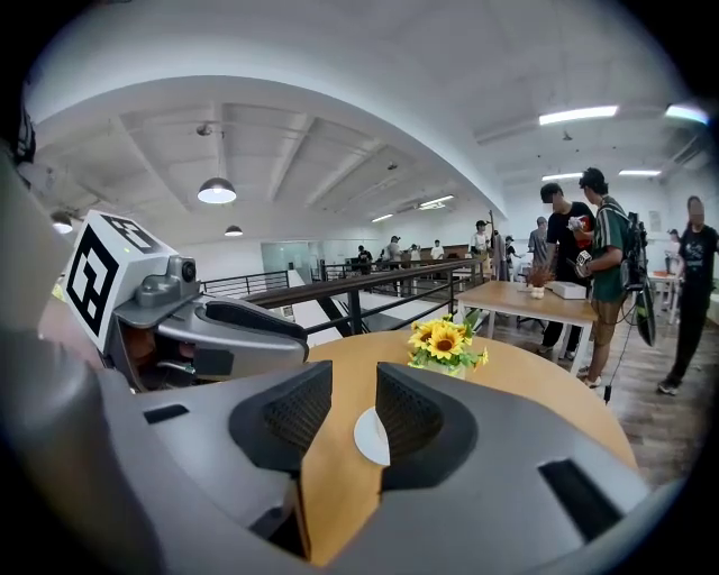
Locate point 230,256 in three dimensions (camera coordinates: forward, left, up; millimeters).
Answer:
(4893, 4242, 904)

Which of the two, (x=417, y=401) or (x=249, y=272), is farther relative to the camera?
(x=249, y=272)

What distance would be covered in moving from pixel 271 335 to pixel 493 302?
136.4 centimetres

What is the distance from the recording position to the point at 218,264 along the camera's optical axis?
467.9 centimetres

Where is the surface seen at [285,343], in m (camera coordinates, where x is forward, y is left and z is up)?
(0.109, 0.050, -0.041)

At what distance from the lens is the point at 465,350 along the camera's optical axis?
13.38 inches

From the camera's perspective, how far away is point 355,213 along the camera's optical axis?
6.570 meters

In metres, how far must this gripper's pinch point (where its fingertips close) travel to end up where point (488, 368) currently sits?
0.543

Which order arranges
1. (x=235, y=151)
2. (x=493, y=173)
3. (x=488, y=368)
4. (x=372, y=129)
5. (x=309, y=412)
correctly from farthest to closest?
(x=493, y=173)
(x=235, y=151)
(x=372, y=129)
(x=488, y=368)
(x=309, y=412)

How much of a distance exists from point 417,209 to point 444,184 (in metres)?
1.513

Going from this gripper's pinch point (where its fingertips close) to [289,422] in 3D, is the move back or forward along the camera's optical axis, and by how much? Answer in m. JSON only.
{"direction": "back", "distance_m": 0.039}

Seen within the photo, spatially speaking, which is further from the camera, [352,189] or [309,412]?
[352,189]

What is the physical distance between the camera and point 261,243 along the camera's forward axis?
17.809 feet

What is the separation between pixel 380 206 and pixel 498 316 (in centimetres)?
545.0

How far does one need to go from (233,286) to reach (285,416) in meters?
6.412

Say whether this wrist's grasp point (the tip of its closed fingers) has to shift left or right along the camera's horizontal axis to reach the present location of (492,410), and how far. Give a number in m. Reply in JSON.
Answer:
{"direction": "right", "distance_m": 0.059}

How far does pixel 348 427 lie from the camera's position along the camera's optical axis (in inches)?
11.82

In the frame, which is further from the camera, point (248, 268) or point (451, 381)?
point (248, 268)

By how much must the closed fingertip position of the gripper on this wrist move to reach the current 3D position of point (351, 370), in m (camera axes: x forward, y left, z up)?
(0.408, 0.014, -0.227)

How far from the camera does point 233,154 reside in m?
2.606

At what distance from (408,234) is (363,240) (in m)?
1.782

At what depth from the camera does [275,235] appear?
18.321ft

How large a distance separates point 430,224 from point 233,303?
685.6 cm

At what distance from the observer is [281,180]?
157.15 inches

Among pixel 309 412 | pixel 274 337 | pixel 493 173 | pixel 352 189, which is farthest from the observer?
pixel 352 189

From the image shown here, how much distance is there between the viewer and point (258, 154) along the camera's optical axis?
2.878 meters

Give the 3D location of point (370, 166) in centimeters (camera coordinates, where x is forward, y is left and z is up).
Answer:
(379.8, -31.6, 295.4)
